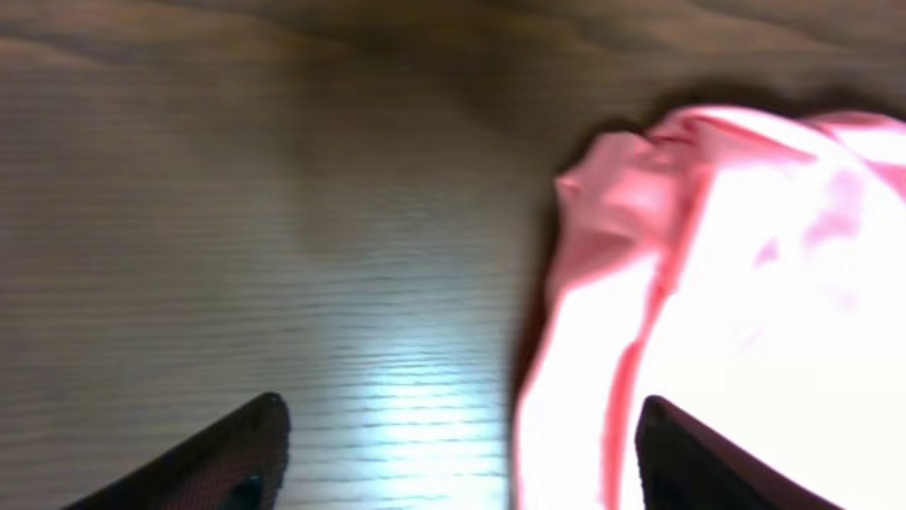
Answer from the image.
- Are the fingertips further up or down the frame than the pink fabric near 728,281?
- The fingertips are further down in the frame.
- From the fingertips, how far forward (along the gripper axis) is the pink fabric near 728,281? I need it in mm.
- Looks like 70mm.
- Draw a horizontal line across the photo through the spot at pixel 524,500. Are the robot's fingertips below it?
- No.
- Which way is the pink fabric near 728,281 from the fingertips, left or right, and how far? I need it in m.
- Probably 0.096m to the right.
